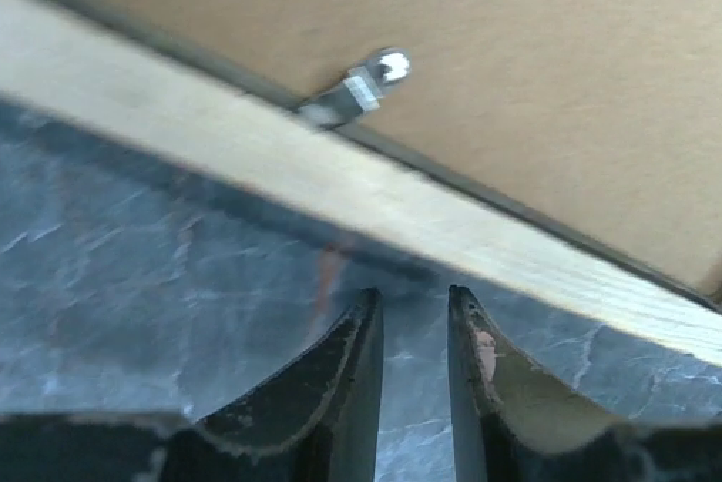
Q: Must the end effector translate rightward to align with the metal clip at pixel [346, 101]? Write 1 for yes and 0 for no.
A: 0
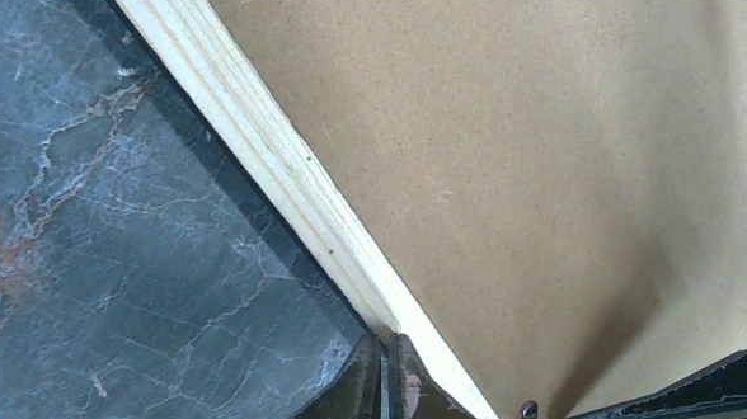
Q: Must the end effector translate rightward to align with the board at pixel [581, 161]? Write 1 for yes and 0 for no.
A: 1
